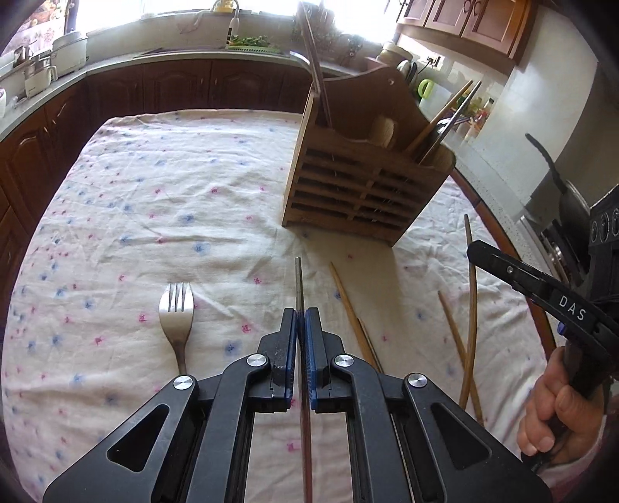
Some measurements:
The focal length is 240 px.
### The flowered tablecloth @ 155,201 is how far from the camera?
[A] 23.0 cm
[B] 16.0 cm
[C] 33.2 cm
[D] 47.8 cm
[A] 23.0 cm

### Between pixel 270,159 and the fork @ 177,313, what's closest to the camera?
[A] pixel 270,159
[B] the fork @ 177,313
[B] the fork @ 177,313

### Distance of the wooden utensil holder @ 360,182 from the lens?
[A] 37.4 cm
[B] 11.6 cm
[C] 67.0 cm
[D] 20.8 cm
[D] 20.8 cm

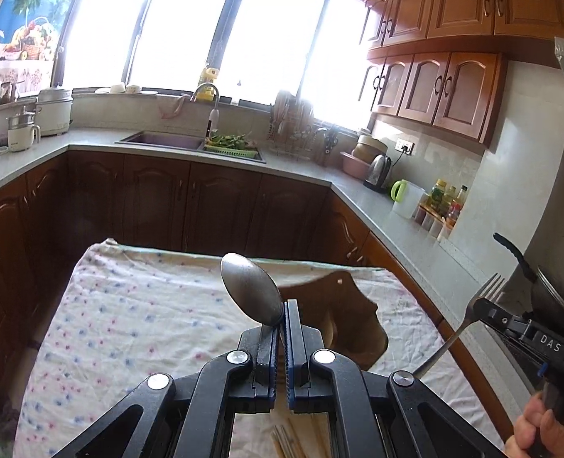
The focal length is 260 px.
### Pixel 457,123 is how far from the camera?
[A] 81.5 cm
[B] 451.2 cm
[C] 144.2 cm
[D] 255.0 cm
[A] 81.5 cm

### Between pixel 467,377 and the holder @ 353,323, what's closest to the camera?
[A] pixel 467,377
[B] the holder @ 353,323
[B] the holder @ 353,323

### Distance of pixel 425,105 from the lens?
[A] 100.8 cm
[B] 198.4 cm
[C] 390.7 cm
[D] 51.2 cm
[A] 100.8 cm

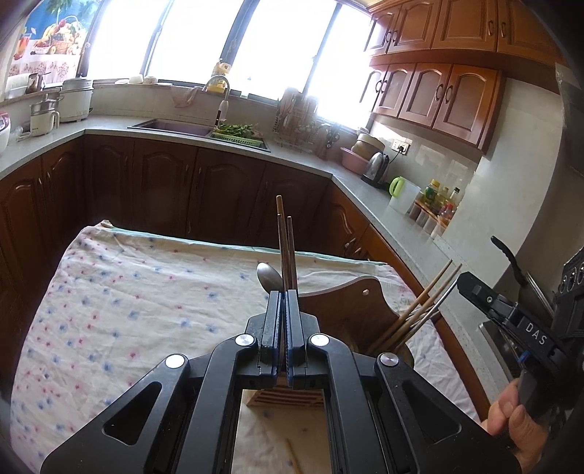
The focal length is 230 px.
### The wooden holder @ 350,309 is how far from the camera?
[A] 20.2 cm
[B] 13.7 cm
[A] 20.2 cm

### Between pixel 153,175 and the flowered cloth @ 127,309, what's closest to the camera?
[A] the flowered cloth @ 127,309
[B] pixel 153,175
[A] the flowered cloth @ 127,309

### Distance of pixel 396,259 from the lens?
[A] 232.1 cm
[B] 123.1 cm
[C] 65.3 cm
[C] 65.3 cm

